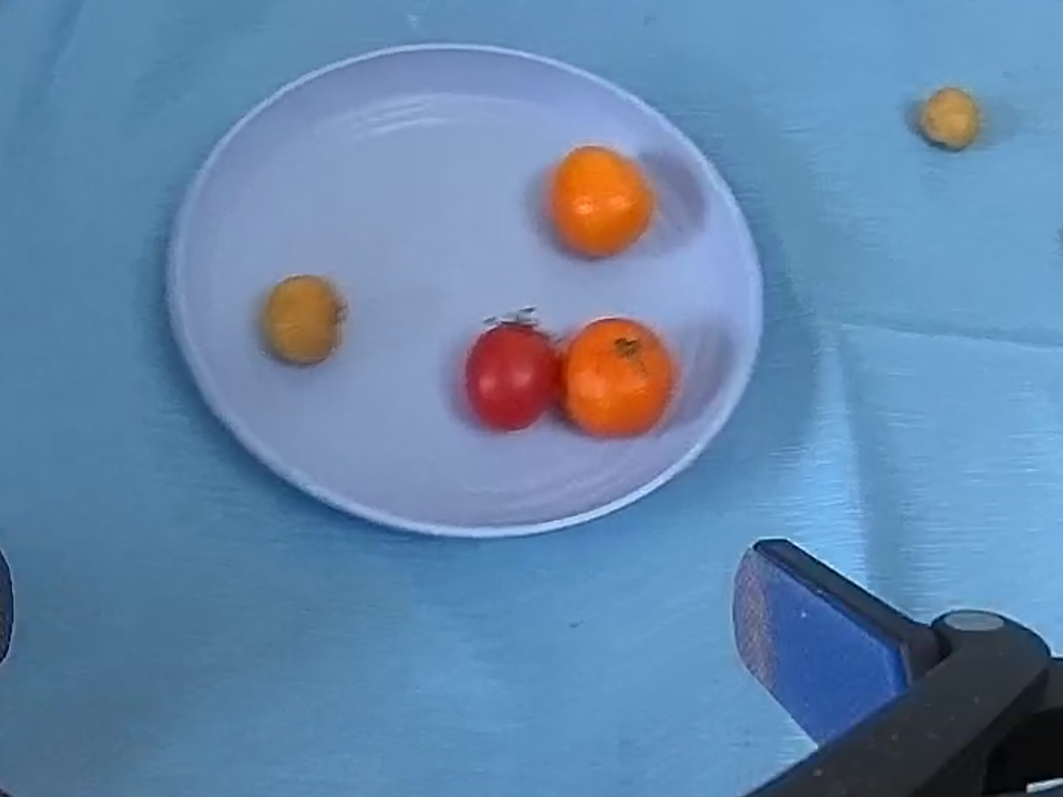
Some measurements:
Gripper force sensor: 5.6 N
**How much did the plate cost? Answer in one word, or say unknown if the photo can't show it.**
Unknown

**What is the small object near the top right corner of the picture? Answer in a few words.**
A small round yellowish-tan fruit

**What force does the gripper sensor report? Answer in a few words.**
5.6 N

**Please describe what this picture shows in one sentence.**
A robot gripper is near a pale plate holding several small round red, orange and yellowish fruits on a blue cloth, with one more small fruit off to the side.

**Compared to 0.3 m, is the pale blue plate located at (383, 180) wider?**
nope

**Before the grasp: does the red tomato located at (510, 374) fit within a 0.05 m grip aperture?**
yep

